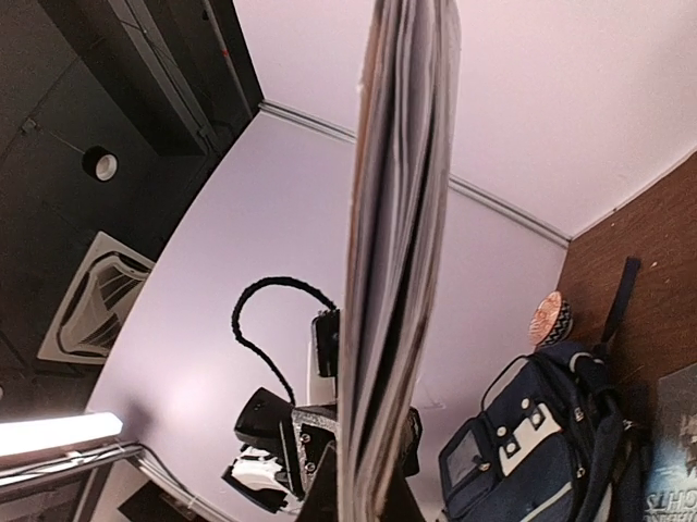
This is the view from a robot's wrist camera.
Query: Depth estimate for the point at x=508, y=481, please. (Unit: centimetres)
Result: 39.8 centimeters.
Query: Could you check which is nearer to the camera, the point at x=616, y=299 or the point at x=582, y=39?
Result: The point at x=582, y=39.
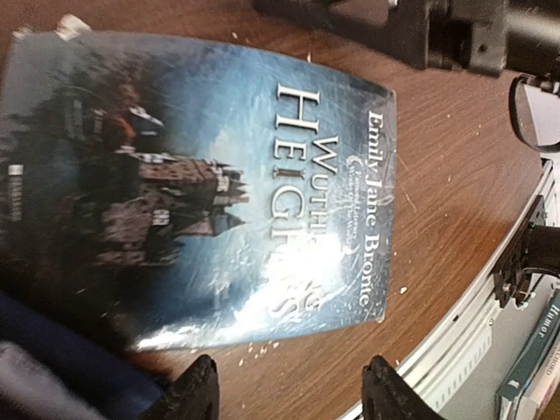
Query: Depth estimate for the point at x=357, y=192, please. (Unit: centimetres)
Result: 15.8 centimeters.
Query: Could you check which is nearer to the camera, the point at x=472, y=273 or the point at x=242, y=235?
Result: The point at x=242, y=235.
